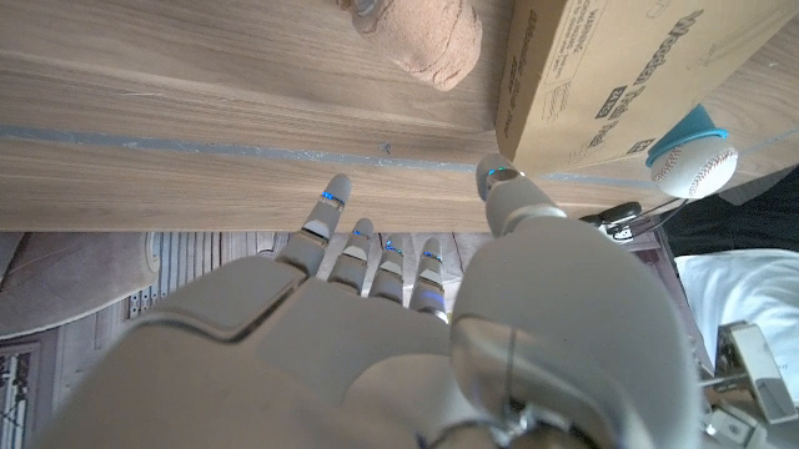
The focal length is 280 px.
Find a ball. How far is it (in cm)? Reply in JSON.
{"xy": [694, 167], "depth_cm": 30.8}
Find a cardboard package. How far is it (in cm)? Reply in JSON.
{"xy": [617, 62], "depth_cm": 17.2}
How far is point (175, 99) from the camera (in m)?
0.238
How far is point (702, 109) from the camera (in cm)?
32.3
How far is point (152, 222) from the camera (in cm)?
44.3
